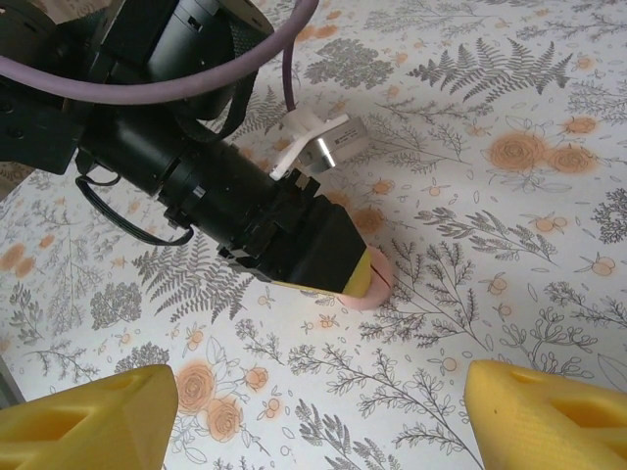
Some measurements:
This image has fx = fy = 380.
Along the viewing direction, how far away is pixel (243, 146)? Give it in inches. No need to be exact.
about 18 inches
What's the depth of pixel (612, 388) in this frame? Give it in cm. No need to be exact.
about 22 centimetres
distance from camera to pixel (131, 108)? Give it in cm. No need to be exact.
about 19 centimetres
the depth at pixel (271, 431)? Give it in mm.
about 275 millimetres
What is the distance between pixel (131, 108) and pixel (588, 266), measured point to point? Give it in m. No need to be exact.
about 0.30 metres
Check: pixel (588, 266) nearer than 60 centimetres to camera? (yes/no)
yes
